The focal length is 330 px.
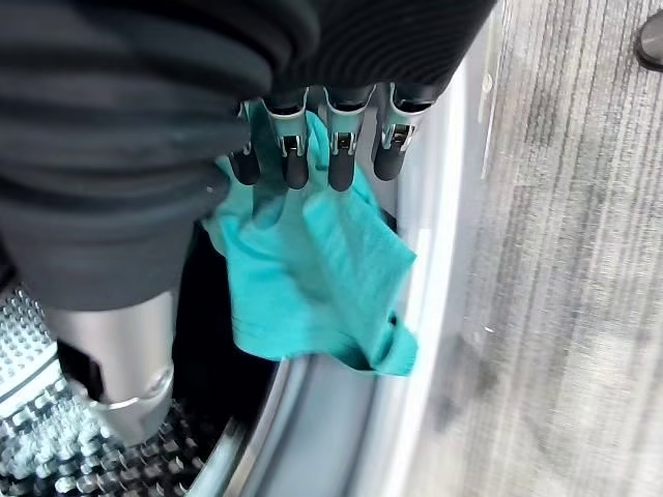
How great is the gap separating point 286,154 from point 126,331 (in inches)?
3.44

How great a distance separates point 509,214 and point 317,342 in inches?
12.48

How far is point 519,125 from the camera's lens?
361mm

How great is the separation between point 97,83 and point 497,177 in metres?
0.419

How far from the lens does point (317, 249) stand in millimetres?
162

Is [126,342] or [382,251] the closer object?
[126,342]

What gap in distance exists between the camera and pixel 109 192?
0.049 metres

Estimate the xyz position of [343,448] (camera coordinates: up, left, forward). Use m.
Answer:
(-0.106, -0.015, 0.188)

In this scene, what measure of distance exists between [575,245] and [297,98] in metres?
0.378

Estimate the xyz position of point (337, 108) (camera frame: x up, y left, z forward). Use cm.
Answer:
(5.7, -0.8, 12.0)

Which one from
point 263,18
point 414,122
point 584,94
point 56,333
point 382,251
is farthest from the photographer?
point 584,94

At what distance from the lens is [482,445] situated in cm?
43.0

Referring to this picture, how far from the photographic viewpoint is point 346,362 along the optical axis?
0.176 m

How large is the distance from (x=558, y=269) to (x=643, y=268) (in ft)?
0.231

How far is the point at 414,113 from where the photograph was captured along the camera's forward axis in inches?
4.05

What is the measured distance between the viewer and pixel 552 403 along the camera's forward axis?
1.253ft

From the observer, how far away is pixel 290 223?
0.161m

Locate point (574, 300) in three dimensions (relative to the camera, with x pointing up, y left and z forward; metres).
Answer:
(-0.040, -0.282, 0.358)

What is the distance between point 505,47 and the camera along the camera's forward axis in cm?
35.7

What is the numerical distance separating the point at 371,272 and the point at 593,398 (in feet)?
1.217

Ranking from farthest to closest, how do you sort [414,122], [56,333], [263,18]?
1. [414,122]
2. [56,333]
3. [263,18]

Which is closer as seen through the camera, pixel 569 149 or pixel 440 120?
pixel 440 120
